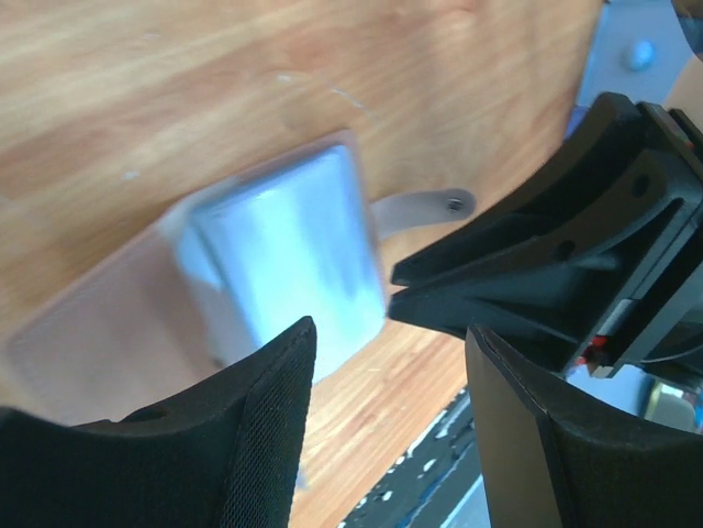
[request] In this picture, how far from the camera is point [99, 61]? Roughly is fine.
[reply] Approximately 15 cm.
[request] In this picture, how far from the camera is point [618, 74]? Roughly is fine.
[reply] Approximately 32 cm.
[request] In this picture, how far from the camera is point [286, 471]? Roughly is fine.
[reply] Approximately 11 cm.
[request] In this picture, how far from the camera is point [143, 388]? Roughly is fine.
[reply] Approximately 19 cm.
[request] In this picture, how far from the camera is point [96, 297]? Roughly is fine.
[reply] Approximately 17 cm.
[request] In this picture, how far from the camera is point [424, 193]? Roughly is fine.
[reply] Approximately 24 cm.
